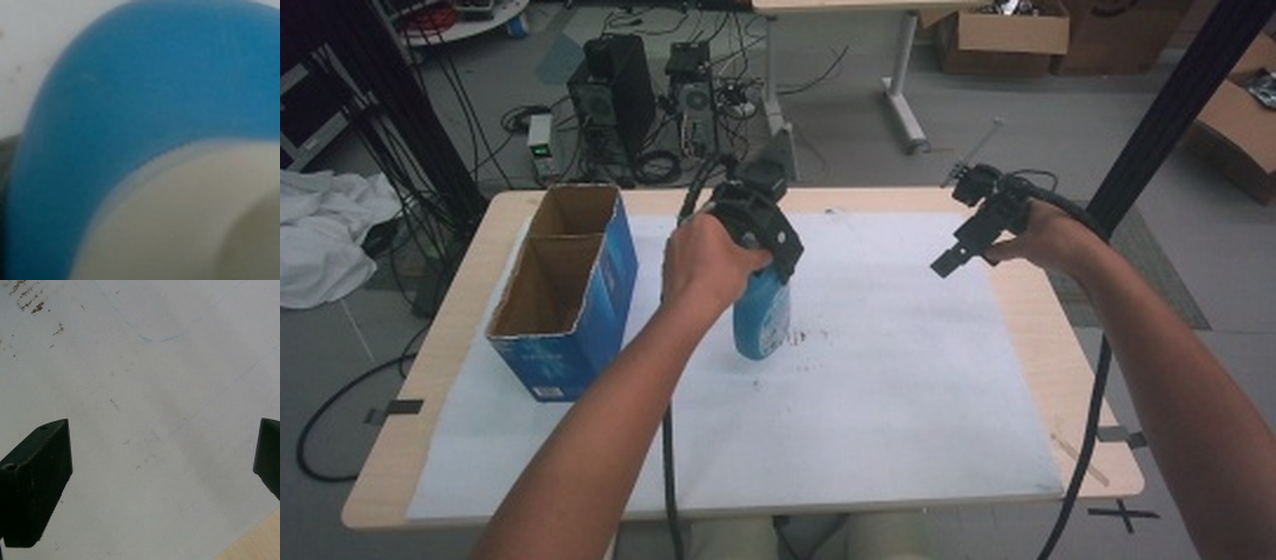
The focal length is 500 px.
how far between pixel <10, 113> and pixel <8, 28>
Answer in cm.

4.8 cm.

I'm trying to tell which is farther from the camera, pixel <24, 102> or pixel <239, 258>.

Pixel <24, 102>.

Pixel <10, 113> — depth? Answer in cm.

28.6 cm.

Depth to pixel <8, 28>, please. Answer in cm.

28.4 cm.

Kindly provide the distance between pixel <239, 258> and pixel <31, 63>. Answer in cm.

24.8 cm.

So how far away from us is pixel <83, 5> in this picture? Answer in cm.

28.8 cm.

